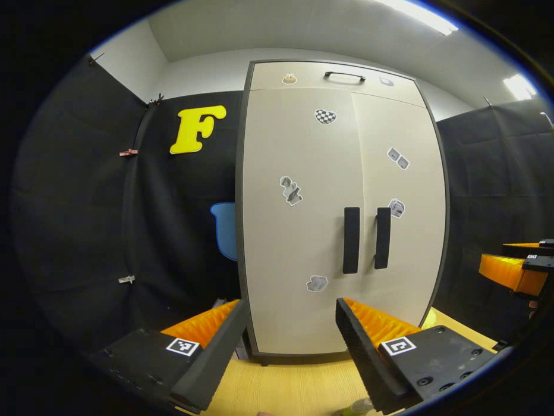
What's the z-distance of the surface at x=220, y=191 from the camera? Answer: The z-distance from the camera to the surface at x=220, y=191 is 34.4 inches.
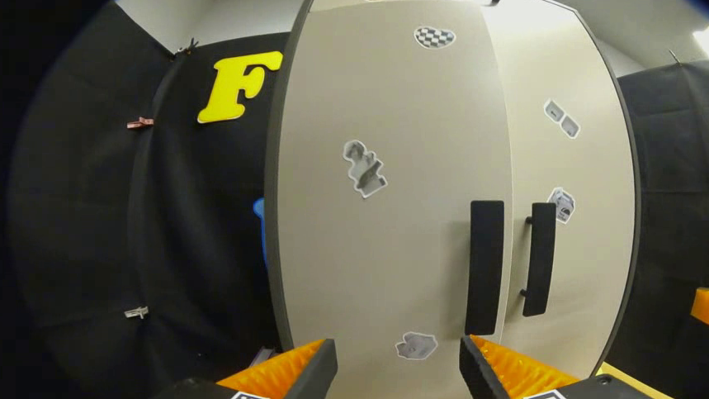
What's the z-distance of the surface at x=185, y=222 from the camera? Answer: The z-distance from the camera to the surface at x=185, y=222 is 29.3 inches.
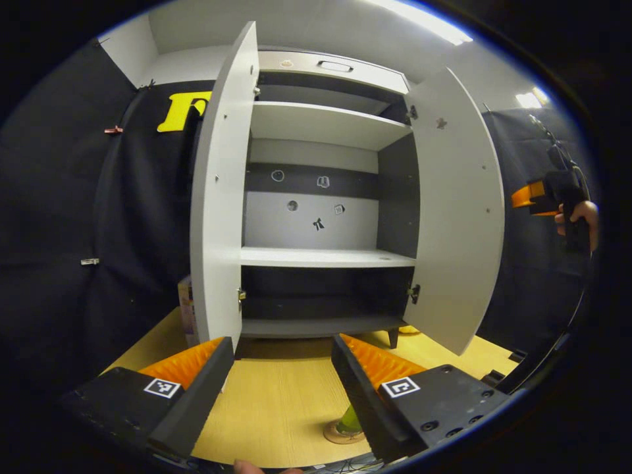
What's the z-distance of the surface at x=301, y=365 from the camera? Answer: The z-distance from the camera to the surface at x=301, y=365 is 19.3 inches.
